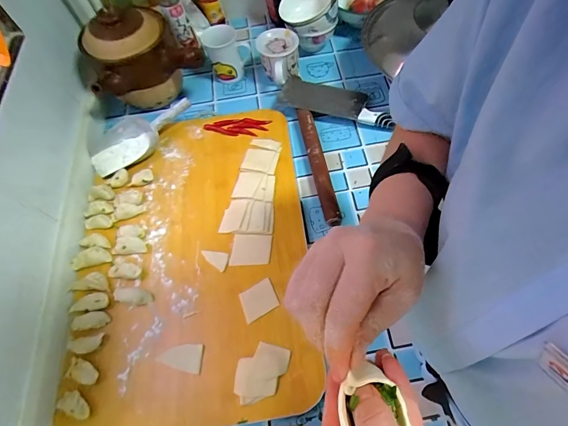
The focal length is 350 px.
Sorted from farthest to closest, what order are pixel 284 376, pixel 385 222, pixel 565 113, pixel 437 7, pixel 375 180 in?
pixel 437 7
pixel 284 376
pixel 375 180
pixel 385 222
pixel 565 113

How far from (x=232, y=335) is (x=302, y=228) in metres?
0.216

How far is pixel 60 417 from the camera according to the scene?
0.499 meters

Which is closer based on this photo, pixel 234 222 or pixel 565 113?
pixel 565 113

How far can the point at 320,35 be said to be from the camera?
80.3 cm

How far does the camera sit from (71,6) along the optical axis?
2.497 feet

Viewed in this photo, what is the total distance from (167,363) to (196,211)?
0.845ft

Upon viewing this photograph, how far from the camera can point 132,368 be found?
0.535 meters

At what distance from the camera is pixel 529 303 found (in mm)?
170

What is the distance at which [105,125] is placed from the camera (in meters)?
0.775

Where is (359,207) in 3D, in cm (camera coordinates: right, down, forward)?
(14.3, -1.0, 63.8)

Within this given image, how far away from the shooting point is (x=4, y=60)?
597mm

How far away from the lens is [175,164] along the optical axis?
71.6 centimetres

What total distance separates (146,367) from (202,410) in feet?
0.365

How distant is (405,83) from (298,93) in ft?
1.612

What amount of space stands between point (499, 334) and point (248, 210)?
0.491 metres

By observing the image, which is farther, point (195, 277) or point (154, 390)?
point (195, 277)

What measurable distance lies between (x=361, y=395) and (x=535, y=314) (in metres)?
0.102

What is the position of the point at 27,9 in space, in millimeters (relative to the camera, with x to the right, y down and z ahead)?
(-447, -357, 684)

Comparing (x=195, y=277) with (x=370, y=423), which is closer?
(x=370, y=423)

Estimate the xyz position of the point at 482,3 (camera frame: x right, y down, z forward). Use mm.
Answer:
(123, -130, 209)

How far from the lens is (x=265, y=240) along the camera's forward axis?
61.3cm

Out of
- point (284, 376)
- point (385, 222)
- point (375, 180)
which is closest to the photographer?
point (385, 222)
